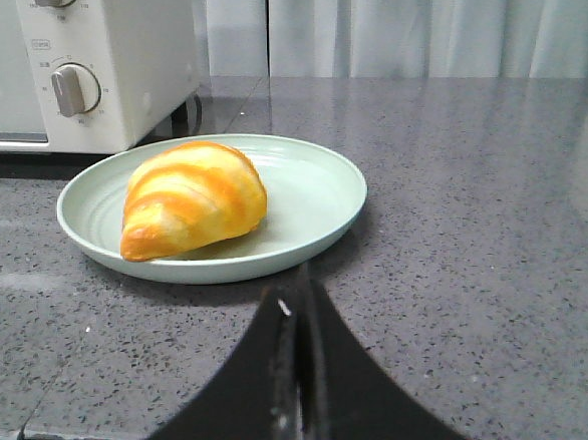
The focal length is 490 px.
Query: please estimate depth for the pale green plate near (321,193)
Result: about 36.1 centimetres
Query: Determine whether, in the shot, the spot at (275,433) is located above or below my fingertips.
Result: below
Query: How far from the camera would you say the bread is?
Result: about 25.8 centimetres
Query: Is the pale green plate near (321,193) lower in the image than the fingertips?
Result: no
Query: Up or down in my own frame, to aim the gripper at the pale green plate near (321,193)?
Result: down
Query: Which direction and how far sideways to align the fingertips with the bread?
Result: 5.2 centimetres left
